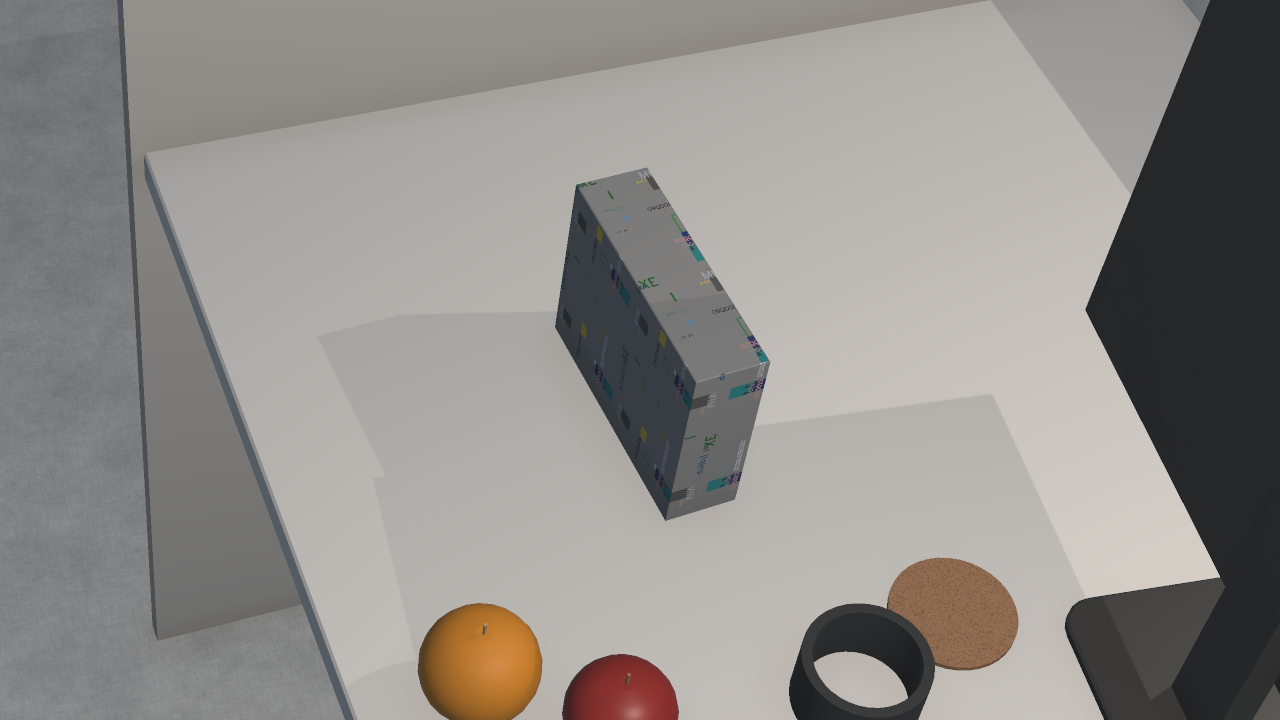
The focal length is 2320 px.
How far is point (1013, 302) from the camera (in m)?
1.860
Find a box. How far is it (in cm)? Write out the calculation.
Location: (659, 343)
Edges: (575, 191), (739, 479)
Span in the image = √((739 − 575)² + (479 − 191)²) = 331 px
Real span ≈ 23.8 cm
Depth = focal length × real span ÷ span in the image = 2320 × 23.8 ÷ 331 = 166.8 cm
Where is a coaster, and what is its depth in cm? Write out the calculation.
Location: (956, 611)
Edges: (916, 562), (998, 660)
Span in the image = √((998 − 916)² + (660 − 562)²) = 128 px
Real span ≈ 9.4 cm
Depth = focal length × real span ÷ span in the image = 2320 × 9.4 ÷ 128 = 170.4 cm
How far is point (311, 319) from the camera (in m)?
1.755
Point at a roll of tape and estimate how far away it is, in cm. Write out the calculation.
Location: (868, 639)
Edges: (796, 661), (933, 661)
Span in the image = 933 − 796 = 137 px
Real span ≈ 9.4 cm
Depth = focal length × real span ÷ span in the image = 2320 × 9.4 ÷ 137 = 159.2 cm
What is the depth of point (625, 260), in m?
1.620
